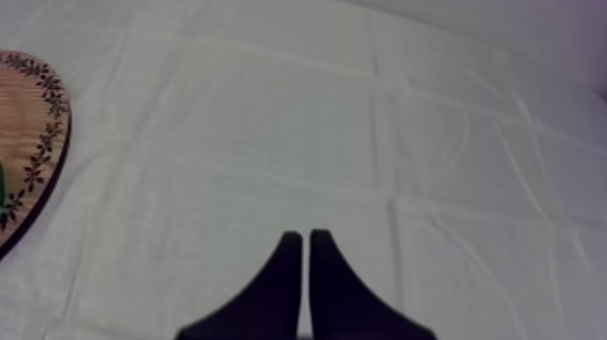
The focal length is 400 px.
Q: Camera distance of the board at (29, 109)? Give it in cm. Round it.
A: 33 centimetres.
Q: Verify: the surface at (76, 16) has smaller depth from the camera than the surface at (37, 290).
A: no
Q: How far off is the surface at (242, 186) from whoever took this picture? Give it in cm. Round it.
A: The surface at (242, 186) sits about 33 centimetres away.
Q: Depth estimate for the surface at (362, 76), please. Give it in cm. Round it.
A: About 47 centimetres.
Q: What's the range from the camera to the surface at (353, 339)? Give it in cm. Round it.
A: Approximately 6 centimetres.
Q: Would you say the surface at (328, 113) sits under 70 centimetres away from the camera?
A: yes
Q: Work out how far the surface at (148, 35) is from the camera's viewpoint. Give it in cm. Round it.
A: Its depth is about 45 centimetres.
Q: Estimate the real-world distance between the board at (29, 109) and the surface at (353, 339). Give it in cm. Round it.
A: That's roughly 40 centimetres.
